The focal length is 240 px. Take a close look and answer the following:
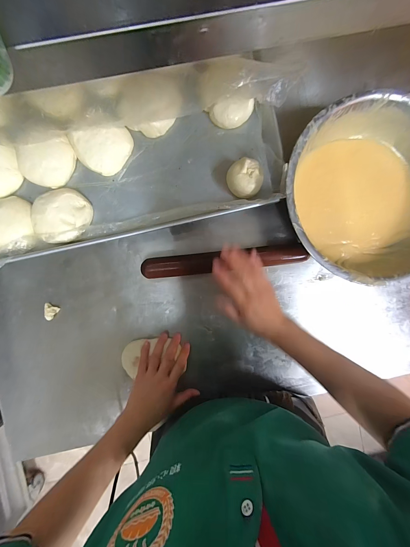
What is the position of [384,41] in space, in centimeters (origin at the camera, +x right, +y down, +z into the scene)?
(37.2, -48.0, 48.9)

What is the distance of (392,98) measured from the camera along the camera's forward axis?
0.404 m

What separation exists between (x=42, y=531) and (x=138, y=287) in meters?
0.354

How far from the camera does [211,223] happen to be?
0.479m

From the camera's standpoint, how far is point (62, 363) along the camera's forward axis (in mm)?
495

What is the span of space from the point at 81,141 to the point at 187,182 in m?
0.205

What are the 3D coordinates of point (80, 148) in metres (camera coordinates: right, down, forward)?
(-0.230, -0.231, 0.438)

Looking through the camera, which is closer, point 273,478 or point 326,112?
point 273,478

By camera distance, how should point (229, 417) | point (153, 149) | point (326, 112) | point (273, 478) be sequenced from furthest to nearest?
point (153, 149), point (326, 112), point (229, 417), point (273, 478)

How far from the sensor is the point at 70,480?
13.25 inches

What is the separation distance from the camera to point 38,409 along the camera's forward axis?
0.491 metres

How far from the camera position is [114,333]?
1.590ft

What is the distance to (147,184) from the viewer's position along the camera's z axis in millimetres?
470

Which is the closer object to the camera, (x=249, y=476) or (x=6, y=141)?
(x=249, y=476)

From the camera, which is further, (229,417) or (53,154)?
(53,154)

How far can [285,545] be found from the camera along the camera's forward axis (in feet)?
0.539

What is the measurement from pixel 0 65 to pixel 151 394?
446 mm

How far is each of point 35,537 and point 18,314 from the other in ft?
1.138

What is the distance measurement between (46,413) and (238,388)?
0.404 metres

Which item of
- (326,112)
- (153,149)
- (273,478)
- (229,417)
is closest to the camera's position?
(273,478)

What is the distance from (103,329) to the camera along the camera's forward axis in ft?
1.594

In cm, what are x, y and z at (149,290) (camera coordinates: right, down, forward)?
(-11.2, 3.4, 48.2)

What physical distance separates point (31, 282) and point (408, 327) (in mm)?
793
